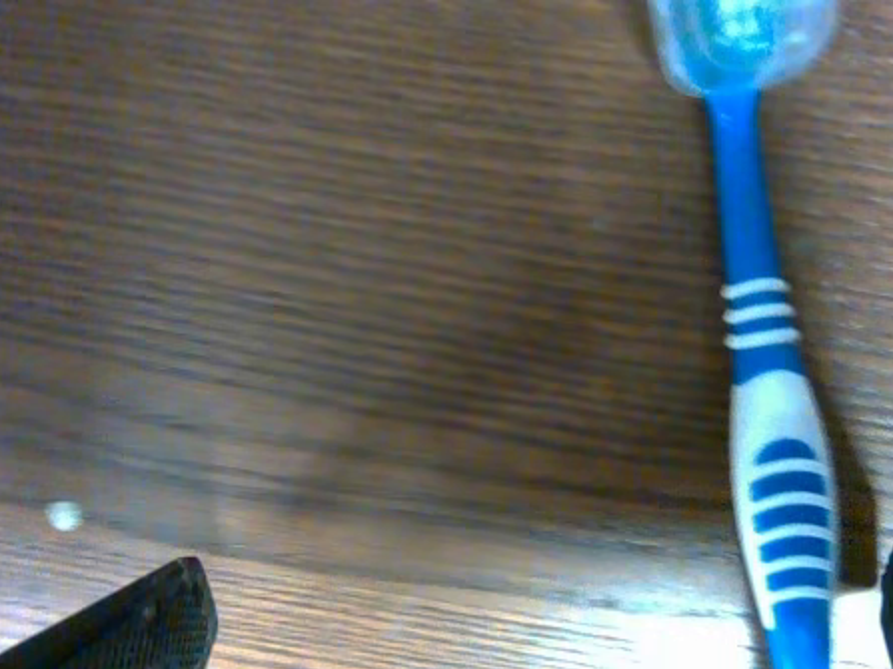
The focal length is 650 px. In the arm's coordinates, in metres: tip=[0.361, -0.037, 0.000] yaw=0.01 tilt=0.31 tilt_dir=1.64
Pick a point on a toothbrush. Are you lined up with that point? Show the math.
Toothbrush: at (718, 68)
Going straight down, the gripper lands at: (523, 564)
Error right in the picture ≈ 0.024 m
Error up in the picture ≈ 0.072 m
Picture right, in the arm's axes = (cos(yaw), sin(yaw)) = (cos(0.01), sin(0.01)) = (1.000, 0.010)
Picture up, in the arm's axes = (-sin(yaw), cos(yaw)) = (-0.010, 1.000)
Move = error right * picture right + error up * picture up = 0.024 * (1.000, 0.010) + 0.072 * (-0.010, 1.000) = (0.023, 0.072) m
Target = tip + move = (0.361, -0.037) + (0.023, 0.072) = (0.384, 0.035) m
Distance to move = sqrt(0.023^2 + 0.072^2) = 0.076 m
Lined up (within 0.02 m)? 0.076 >= 0.02, so no
